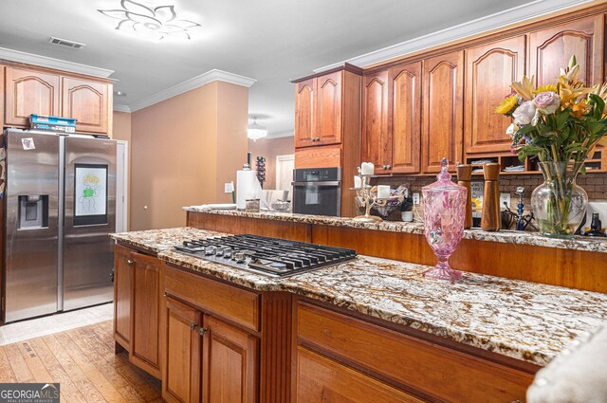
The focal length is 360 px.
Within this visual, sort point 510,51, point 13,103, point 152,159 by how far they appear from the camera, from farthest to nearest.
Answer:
point 152,159 > point 13,103 > point 510,51

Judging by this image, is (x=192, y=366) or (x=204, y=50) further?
(x=204, y=50)

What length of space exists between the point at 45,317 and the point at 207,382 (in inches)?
114

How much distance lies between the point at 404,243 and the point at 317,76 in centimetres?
280

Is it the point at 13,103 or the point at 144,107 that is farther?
the point at 144,107

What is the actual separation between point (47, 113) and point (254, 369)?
3.80 m

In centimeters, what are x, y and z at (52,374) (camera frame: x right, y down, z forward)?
(-166, 114, 235)

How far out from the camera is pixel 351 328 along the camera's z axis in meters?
1.05

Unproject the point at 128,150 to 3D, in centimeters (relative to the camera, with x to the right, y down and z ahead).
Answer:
(-307, -90, 624)

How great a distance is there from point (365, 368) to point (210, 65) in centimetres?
409

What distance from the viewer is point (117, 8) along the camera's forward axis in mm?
2857

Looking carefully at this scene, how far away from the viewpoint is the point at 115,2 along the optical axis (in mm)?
2770

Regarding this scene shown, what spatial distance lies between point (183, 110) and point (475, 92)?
3.75m

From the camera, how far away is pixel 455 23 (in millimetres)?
3195

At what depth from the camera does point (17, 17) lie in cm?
303

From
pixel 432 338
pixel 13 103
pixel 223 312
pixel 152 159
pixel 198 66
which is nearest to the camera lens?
pixel 432 338

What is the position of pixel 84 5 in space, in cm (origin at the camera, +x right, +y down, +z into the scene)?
(-174, -156, 282)

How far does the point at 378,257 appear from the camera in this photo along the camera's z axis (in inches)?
66.8

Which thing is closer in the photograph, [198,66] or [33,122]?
[33,122]

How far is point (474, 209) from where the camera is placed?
322 cm

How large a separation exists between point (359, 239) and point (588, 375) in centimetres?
144

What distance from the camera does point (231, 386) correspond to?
4.56 feet

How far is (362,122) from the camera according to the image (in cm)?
392
